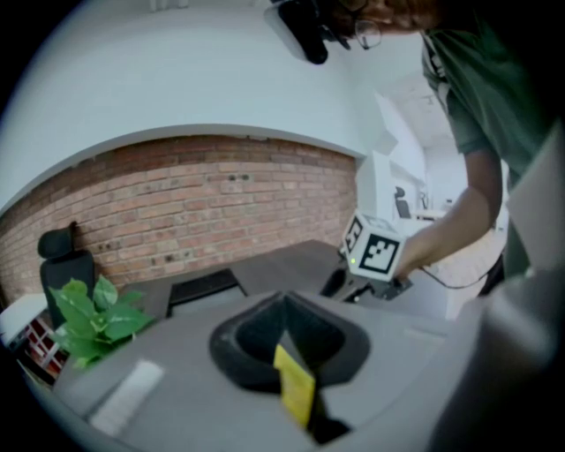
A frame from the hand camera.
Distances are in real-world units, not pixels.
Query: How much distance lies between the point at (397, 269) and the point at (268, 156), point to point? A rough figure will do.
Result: Around 778 millimetres
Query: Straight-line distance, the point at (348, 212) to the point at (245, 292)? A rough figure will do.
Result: Around 1103 millimetres
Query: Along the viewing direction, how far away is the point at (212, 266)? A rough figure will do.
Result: Around 637 millimetres
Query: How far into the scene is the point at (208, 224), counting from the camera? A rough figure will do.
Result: Around 616 millimetres
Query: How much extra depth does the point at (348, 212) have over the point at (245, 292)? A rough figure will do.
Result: Around 802 millimetres
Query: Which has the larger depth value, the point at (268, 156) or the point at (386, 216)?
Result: The point at (386, 216)
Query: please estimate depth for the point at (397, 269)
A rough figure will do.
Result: Around 174 millimetres
